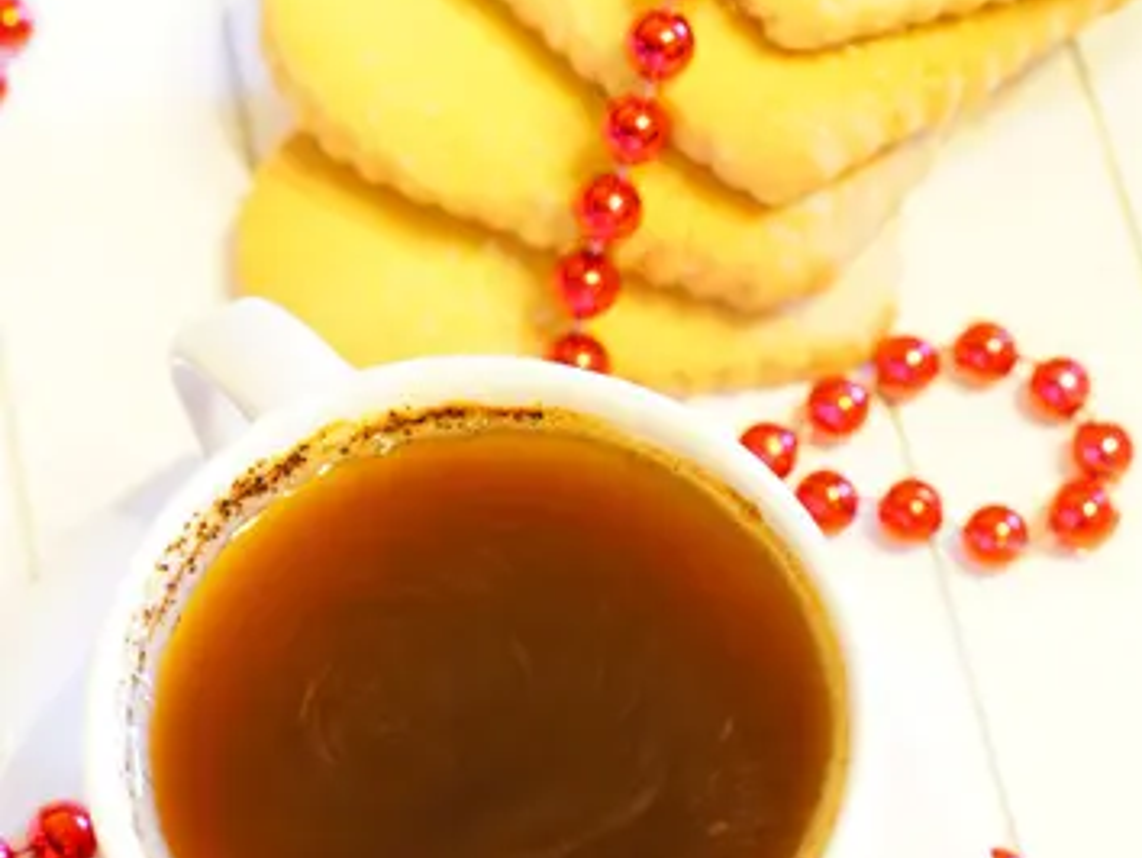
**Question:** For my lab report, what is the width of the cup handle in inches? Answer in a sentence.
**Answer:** A grasp on the cup handle requires a jaw opening of about 0.5 in.

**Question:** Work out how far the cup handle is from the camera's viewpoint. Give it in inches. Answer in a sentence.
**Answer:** The cup handle appears at a camera distance of 15.4 in.

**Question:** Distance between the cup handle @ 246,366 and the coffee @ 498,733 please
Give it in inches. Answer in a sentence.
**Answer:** The distance separating the cup handle @ 246,366 and the coffee @ 498,733 is roughly 2.0 in.

